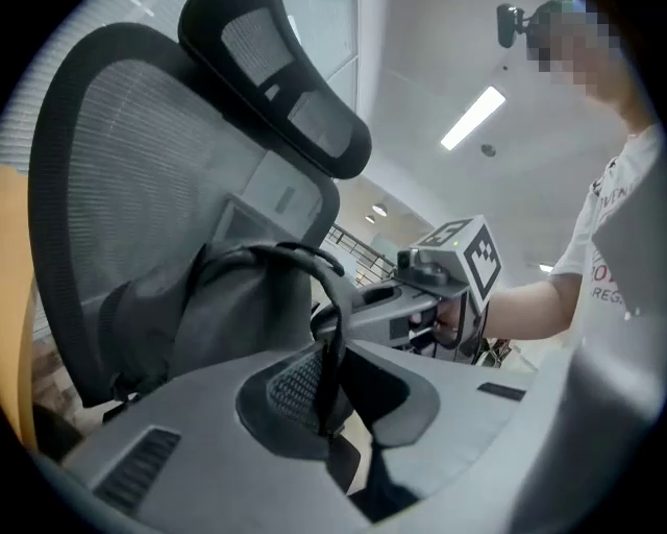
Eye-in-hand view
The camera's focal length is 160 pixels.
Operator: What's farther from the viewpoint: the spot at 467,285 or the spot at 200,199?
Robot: spot at 200,199
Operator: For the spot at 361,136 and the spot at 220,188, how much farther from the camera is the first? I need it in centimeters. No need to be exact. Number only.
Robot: 7
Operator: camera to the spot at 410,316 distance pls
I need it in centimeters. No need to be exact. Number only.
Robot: 11
